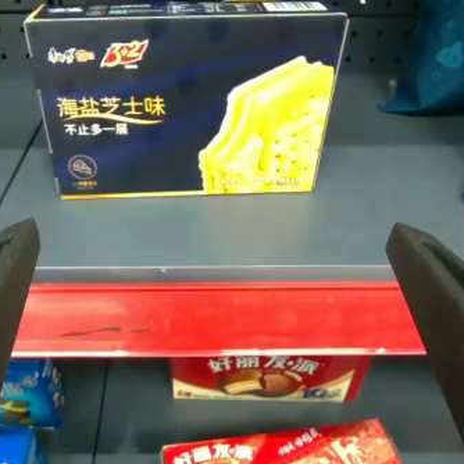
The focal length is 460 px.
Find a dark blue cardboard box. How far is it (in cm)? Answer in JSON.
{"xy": [184, 85], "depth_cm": 26.9}
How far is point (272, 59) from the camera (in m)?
0.266
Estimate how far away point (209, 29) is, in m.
0.254
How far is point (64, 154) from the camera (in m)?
0.283
